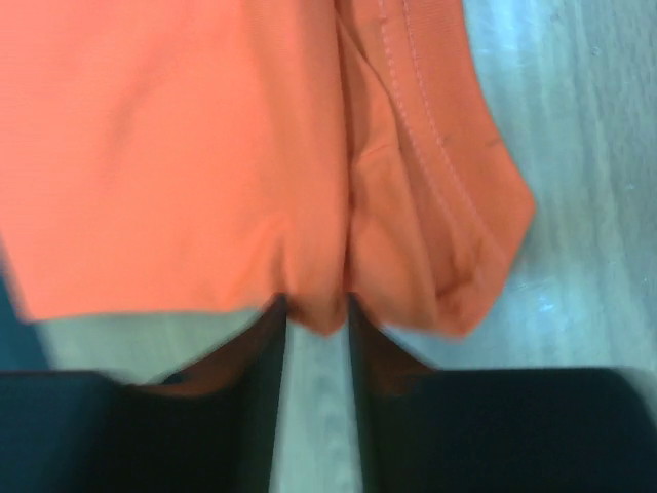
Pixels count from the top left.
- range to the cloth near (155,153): 16.5 cm
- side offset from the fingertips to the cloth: left: 6.6 cm
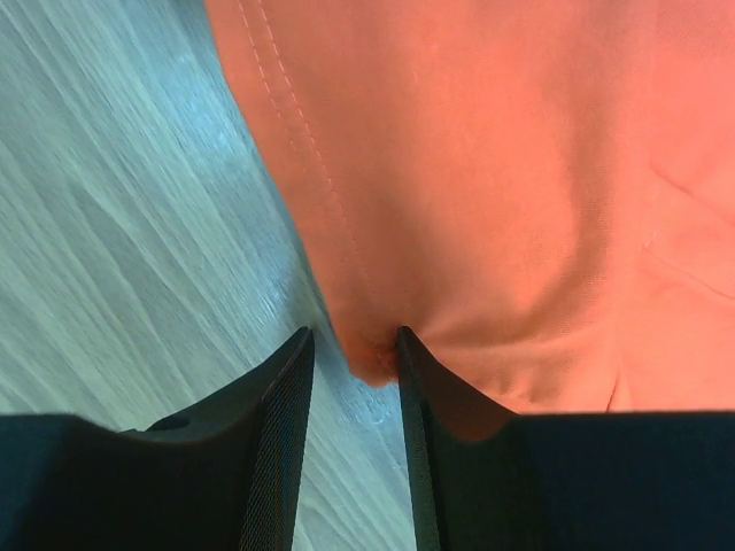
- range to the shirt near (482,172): 12.3 cm
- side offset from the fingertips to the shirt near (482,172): right: 3.6 cm
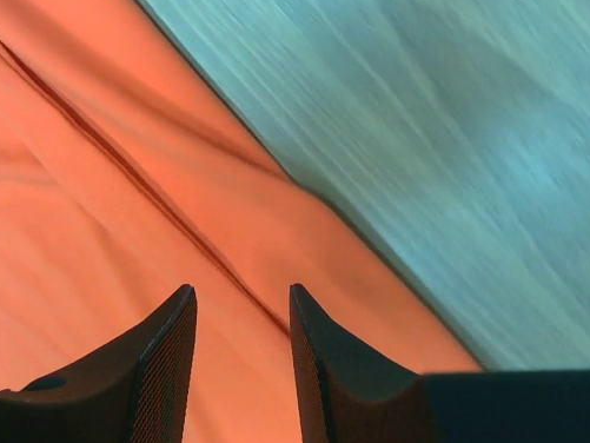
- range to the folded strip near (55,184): 22.5 cm
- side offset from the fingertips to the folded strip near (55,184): left: 9.3 cm
